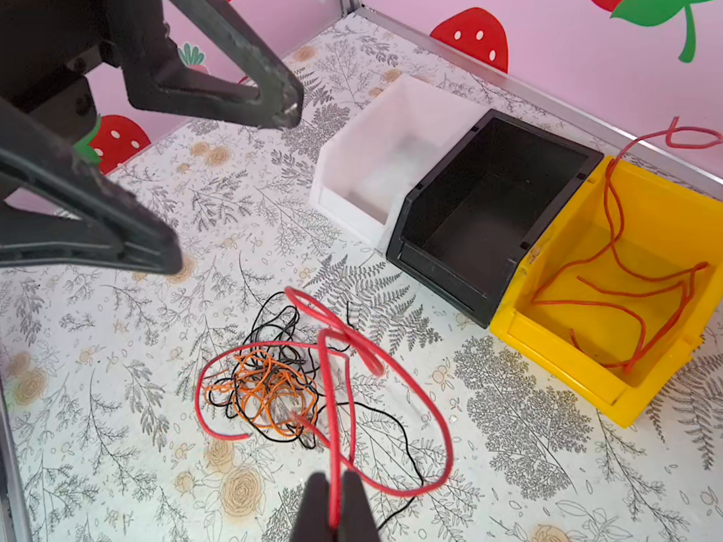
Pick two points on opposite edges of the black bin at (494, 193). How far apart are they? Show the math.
Real size ~ 18.5 cm
Edge pixels: (429, 287), (538, 128)
Size in pixels = sqrt((538 - 429)**2 + (287 - 128)**2) = 193 px
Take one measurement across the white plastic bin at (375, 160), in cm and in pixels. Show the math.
Real size ~ 18.9 cm
Edge pixels: (335, 223), (435, 87)
Size in pixels = sqrt((435 - 335)**2 + (223 - 87)**2) = 169 px
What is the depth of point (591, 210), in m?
0.421
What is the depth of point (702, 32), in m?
0.417
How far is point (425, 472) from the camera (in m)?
0.369
